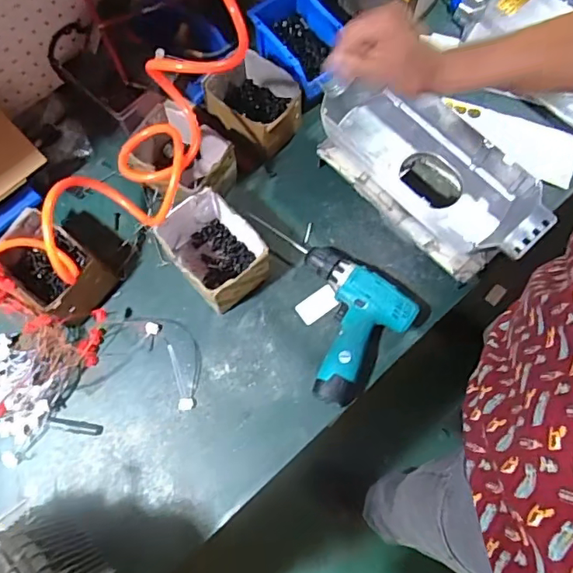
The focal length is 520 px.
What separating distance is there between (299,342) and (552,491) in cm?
53.0

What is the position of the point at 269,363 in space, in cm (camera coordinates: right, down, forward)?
(-2.6, 11.6, 77.7)

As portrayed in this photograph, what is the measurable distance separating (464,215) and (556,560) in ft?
2.362

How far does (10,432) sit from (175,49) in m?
0.657

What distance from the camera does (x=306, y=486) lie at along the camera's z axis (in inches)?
51.37

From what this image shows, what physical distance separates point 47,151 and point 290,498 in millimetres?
967

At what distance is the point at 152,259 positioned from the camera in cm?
82.7

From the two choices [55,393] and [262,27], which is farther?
[262,27]

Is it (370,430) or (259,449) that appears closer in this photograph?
(259,449)

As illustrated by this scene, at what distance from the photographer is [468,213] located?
88.4 centimetres

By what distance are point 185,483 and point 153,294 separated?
0.286 metres

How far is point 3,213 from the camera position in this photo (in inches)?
31.75

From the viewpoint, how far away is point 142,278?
82.2 cm

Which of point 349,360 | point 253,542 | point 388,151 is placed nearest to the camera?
point 349,360

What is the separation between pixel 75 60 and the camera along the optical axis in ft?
2.952

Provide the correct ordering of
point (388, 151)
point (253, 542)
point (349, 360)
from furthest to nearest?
point (253, 542) → point (388, 151) → point (349, 360)

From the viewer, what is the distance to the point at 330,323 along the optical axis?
0.786 m

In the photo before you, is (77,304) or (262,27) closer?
(77,304)

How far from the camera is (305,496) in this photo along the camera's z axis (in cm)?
130.7

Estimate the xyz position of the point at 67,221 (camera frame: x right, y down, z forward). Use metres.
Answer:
(-0.360, -0.107, 0.852)

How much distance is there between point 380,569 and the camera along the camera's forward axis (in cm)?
132.6

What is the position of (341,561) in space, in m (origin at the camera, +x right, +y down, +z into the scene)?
(0.141, 0.707, 1.331)

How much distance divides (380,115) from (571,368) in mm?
631
